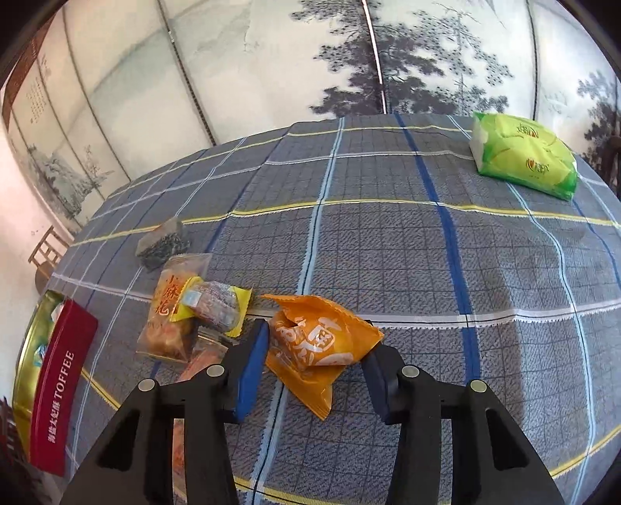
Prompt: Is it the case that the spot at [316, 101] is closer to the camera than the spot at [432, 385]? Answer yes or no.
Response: no

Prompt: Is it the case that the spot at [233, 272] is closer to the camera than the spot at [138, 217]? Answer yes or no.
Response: yes

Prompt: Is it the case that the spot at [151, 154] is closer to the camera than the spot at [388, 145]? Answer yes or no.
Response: no

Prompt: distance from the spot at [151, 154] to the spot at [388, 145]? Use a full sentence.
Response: The spot at [151, 154] and the spot at [388, 145] are 81.7cm apart.

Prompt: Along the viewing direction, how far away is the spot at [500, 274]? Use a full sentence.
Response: The camera's distance to the spot at [500, 274] comes out to 12.7cm.

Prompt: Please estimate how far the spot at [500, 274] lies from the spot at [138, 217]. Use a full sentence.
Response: The distance of the spot at [500, 274] from the spot at [138, 217] is about 48.7cm.

